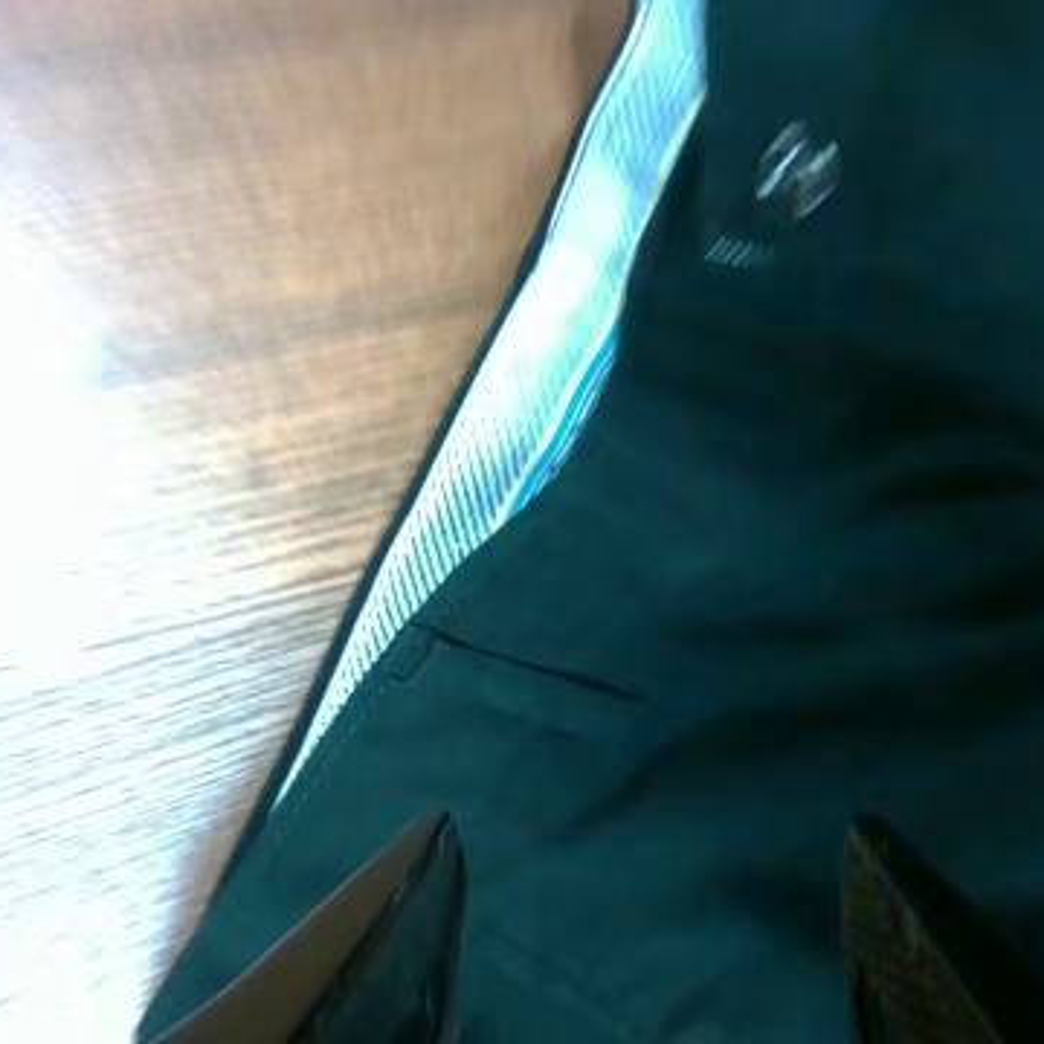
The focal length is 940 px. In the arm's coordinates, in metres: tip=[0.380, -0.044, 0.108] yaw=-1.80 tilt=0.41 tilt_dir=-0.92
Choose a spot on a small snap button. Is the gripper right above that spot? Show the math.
Small snap button: at (796, 175)
Where the gripper would land: (520, 613)
Gap right in the picture ≈ 0.057 m
Gap up in the picture ≈ 0.090 m
Picture right, in the arm's axes = (cos(yaw), sin(yaw)) = (cos(-1.80), sin(-1.80)) = (-0.227, -0.974)
Picture up, in the arm's axes = (-sin(yaw), cos(yaw)) = (0.974, -0.227)
Move = gap right × picture right + gap up × picture up = 0.057 × (-0.227, -0.974) + 0.090 × (0.974, -0.227) = (0.075, -0.076) m
Target = tip + move = (0.380, -0.044) + (0.075, -0.076) = (0.455, -0.120) m
Distance to move = √(0.075² + (-0.076)²) = 0.107 m
Lined up (within 0.02 m)? 0.107 ≥ 0.02, so no
